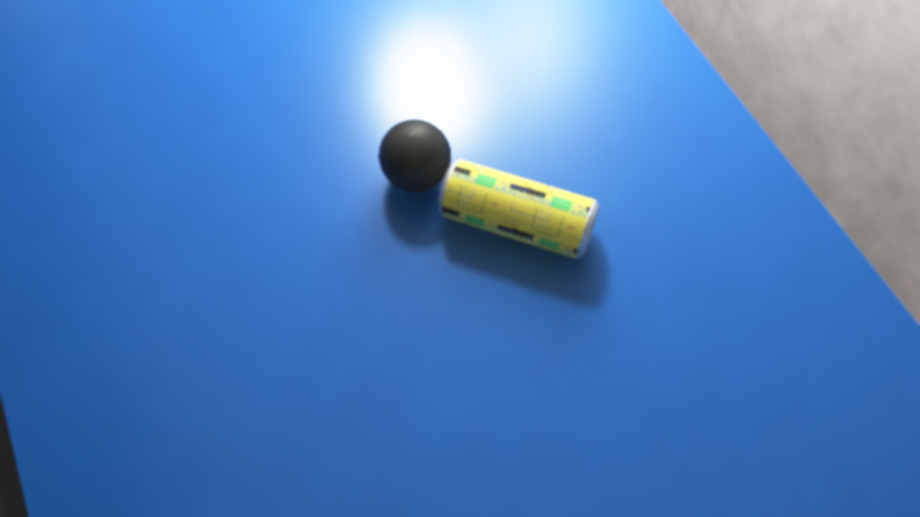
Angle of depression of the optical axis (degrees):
64°
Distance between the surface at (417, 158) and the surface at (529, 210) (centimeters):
10.8 cm
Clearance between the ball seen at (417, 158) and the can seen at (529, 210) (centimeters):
0.5 cm
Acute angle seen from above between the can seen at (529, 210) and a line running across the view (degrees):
21°
